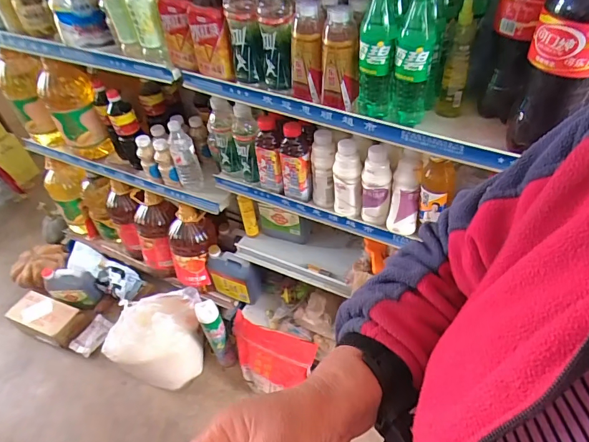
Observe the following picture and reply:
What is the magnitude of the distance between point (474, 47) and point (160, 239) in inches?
44.47

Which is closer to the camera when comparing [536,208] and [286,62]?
[536,208]

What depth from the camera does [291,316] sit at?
1.39 metres

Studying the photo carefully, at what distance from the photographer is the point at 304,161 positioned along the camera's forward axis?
0.96 metres

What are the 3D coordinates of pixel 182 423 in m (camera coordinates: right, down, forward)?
(-0.357, 0.651, 1.374)

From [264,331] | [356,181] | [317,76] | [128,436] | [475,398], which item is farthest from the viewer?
[128,436]

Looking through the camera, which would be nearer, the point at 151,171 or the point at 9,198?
the point at 151,171

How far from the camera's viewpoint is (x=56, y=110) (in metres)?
1.34

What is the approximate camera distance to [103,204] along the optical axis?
62.77 inches

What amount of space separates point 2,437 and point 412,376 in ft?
5.20

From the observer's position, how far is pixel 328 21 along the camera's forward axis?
0.76m

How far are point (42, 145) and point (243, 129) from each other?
90.1 cm

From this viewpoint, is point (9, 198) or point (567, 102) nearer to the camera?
point (567, 102)

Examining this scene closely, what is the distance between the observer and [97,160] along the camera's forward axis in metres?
1.44

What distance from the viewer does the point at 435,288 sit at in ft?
1.11

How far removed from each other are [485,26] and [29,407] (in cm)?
171.5

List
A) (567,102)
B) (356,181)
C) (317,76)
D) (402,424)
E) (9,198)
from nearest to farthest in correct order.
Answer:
(402,424) → (567,102) → (317,76) → (356,181) → (9,198)

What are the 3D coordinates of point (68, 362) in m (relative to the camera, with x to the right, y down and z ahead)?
(-0.781, 0.492, 1.518)

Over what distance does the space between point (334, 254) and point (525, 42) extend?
29.92 inches

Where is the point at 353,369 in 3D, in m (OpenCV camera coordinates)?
(0.044, 0.108, 0.303)

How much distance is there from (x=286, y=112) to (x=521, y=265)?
68.5 cm

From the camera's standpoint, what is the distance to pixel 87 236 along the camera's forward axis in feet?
5.73

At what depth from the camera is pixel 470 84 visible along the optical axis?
741mm
